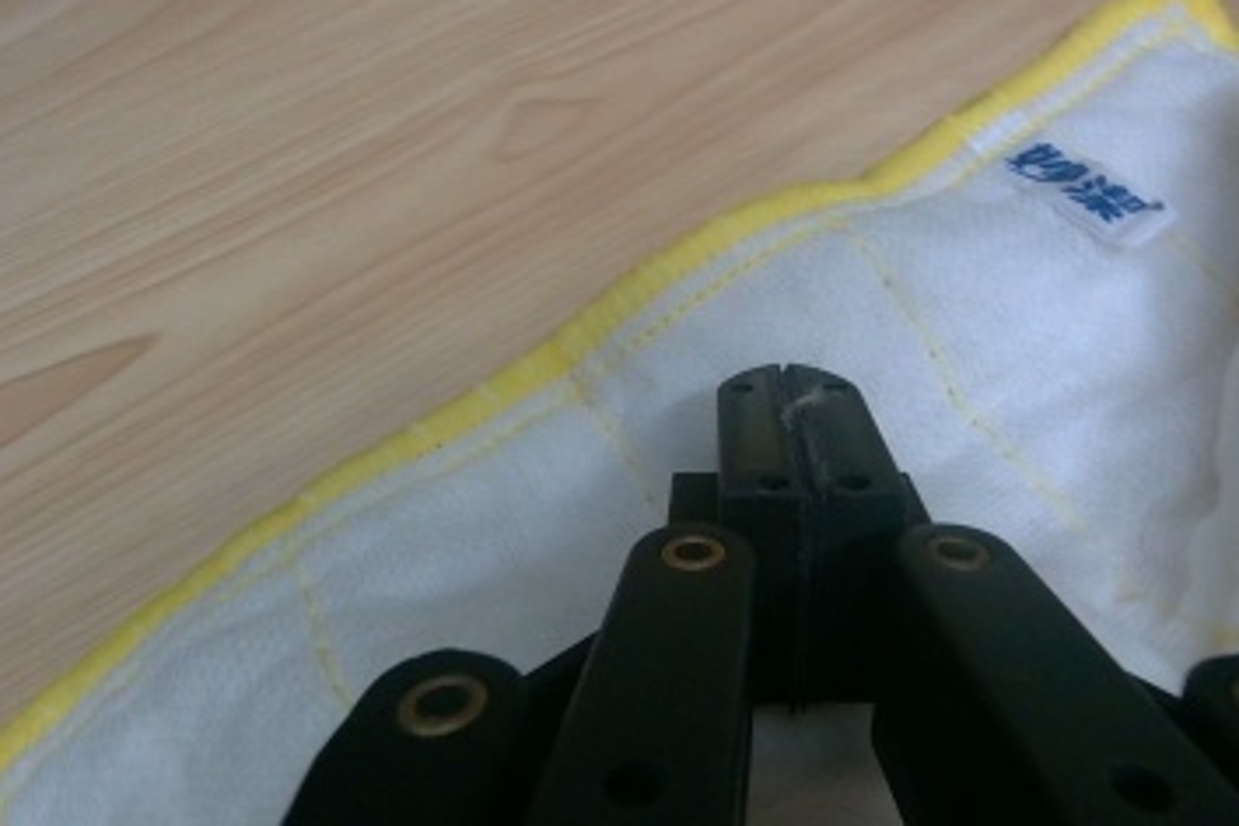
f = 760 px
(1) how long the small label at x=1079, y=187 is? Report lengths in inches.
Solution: 1 inch
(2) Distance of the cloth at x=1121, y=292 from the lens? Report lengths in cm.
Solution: 12 centimeters
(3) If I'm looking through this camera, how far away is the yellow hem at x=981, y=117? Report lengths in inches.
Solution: 5 inches
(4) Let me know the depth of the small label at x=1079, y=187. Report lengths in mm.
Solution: 129 millimeters
